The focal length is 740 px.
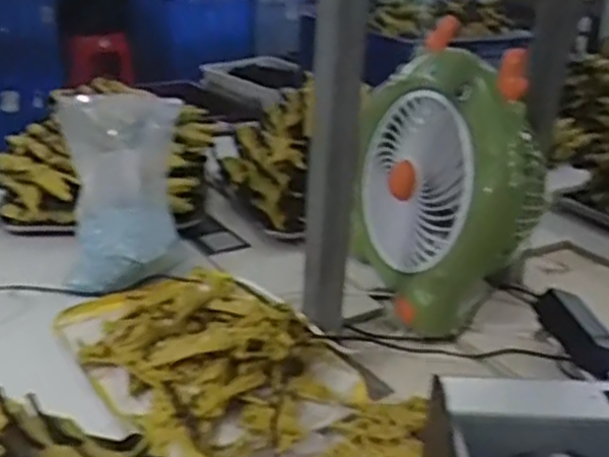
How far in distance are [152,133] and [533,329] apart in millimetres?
427

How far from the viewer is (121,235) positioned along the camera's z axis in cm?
74.1

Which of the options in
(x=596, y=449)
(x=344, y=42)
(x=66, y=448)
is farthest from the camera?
(x=344, y=42)

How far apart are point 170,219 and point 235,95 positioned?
187.6 centimetres

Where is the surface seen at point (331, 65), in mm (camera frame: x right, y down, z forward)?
(21, -129, 592)

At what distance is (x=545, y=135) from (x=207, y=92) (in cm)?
202.4

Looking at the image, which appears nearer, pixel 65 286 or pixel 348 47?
pixel 348 47

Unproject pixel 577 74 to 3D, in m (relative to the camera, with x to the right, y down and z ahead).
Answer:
(0.461, -0.260, 1.262)

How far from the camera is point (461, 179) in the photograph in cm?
69.4

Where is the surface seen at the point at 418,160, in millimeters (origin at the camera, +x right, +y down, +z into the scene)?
(114, -67, 745)

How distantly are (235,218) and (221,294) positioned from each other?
0.261 metres

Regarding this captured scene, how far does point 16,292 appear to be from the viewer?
75.8 centimetres

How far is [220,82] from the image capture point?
2.589 m

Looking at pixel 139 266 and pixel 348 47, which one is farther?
pixel 139 266

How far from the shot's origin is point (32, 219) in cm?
84.3

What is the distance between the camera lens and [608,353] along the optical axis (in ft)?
2.250

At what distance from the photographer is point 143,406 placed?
608mm

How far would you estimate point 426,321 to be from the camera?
0.740 meters

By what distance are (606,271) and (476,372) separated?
1.013 ft

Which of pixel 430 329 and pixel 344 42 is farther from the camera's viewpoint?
pixel 430 329

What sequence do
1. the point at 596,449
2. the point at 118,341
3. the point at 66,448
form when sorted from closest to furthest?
1. the point at 596,449
2. the point at 66,448
3. the point at 118,341

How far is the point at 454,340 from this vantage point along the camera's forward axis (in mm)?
745

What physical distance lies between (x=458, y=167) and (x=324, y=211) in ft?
0.460
